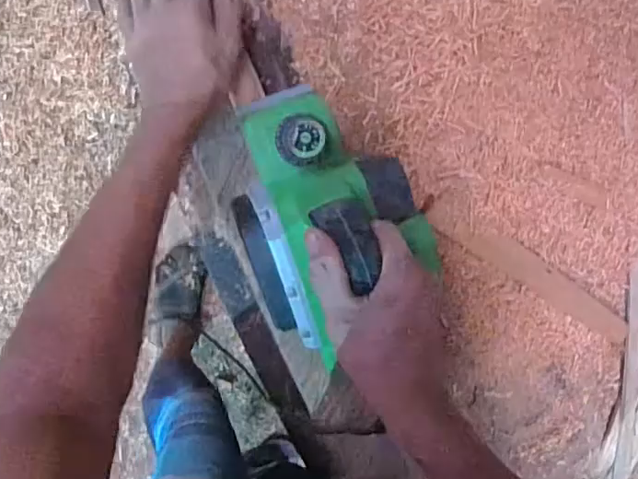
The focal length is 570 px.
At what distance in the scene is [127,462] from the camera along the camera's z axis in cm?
125.2

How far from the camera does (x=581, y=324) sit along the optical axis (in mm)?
669

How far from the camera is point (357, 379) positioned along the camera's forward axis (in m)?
0.391

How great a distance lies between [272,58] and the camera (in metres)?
0.554

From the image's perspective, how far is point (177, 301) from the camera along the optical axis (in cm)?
124.8

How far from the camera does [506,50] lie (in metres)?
0.595

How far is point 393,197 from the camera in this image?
460mm

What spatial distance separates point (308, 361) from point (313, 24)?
35.3cm

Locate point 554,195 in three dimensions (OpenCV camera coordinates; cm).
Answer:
(27.3, -4.7, 61.5)

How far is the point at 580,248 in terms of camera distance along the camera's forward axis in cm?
64.3

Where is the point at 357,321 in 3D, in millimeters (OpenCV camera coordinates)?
(26, 56, 383)

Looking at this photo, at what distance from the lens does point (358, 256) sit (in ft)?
1.280

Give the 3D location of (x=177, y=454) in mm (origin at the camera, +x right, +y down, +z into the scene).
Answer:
(-192, 294, 713)
